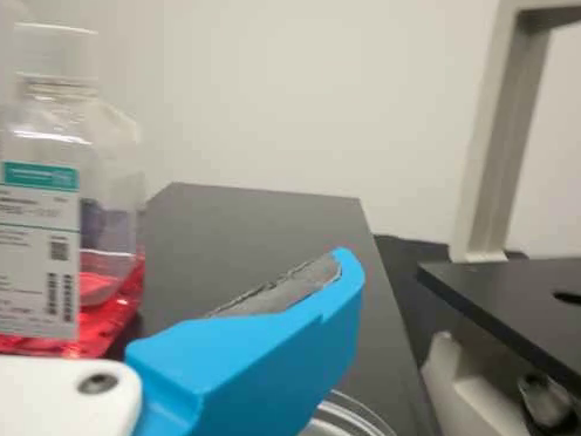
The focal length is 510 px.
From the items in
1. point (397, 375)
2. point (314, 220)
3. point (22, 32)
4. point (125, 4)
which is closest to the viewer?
point (22, 32)

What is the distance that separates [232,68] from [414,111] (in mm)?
365

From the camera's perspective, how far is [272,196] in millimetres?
648

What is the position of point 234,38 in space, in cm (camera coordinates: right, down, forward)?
(-10.6, -34.4, 96.1)

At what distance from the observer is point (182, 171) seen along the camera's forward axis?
104.3 cm

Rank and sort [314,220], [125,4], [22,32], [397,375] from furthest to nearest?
[125,4]
[314,220]
[397,375]
[22,32]

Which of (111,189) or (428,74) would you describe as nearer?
(111,189)

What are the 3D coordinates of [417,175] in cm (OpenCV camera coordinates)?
(25.7, -8.7, 103.3)

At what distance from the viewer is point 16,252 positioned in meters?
0.257

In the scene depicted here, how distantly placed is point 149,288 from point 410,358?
0.183 meters

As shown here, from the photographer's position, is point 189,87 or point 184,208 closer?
point 184,208

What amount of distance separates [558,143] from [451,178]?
202mm

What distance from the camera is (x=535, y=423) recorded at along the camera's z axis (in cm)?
33.6

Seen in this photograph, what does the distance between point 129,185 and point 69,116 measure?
2.03 inches

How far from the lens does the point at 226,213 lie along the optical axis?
559mm

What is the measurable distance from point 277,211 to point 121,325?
0.994 ft

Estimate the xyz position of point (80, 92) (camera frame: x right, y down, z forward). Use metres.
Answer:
(-0.107, -0.064, 0.258)

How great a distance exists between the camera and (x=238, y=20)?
3.120 feet

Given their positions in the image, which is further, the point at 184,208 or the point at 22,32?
the point at 184,208

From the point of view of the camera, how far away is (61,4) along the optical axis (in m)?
0.954

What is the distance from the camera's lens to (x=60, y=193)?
0.812 ft

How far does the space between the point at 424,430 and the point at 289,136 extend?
81.5cm

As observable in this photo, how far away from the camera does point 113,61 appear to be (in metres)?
0.983
